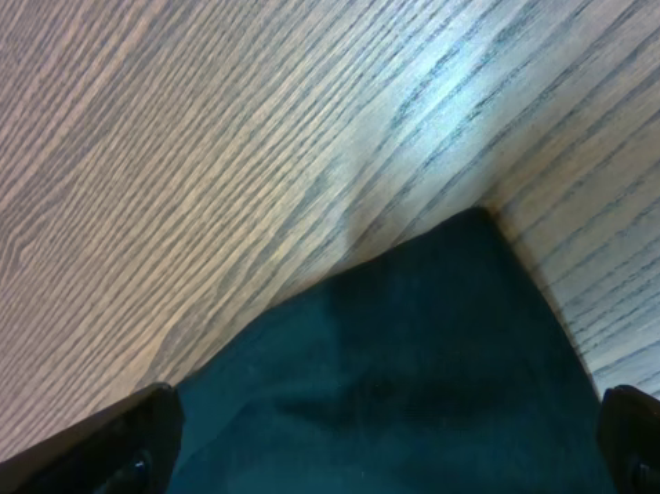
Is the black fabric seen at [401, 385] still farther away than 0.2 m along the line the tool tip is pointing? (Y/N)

N.

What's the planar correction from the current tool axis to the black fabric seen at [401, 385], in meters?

0.004 to the right, 0.059 down

